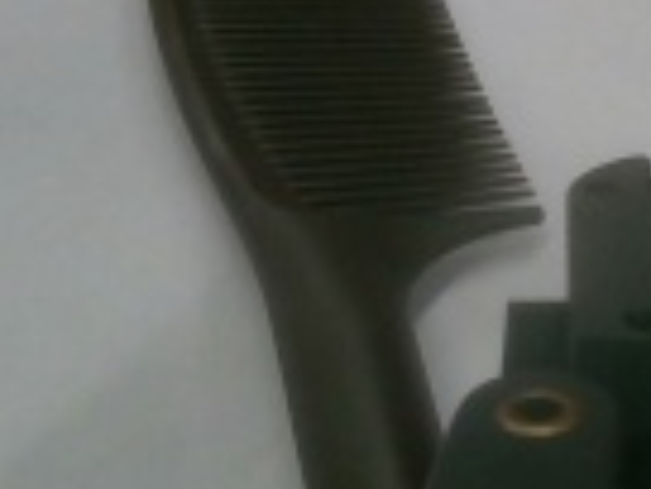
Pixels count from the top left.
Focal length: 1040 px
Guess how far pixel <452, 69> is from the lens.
18.7 cm.
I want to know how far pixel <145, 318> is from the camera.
15.9 cm.
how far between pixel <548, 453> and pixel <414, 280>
9.1 cm.
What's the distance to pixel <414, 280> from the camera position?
15.9 cm.
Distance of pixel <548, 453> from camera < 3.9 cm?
No.
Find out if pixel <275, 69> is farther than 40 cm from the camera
No.
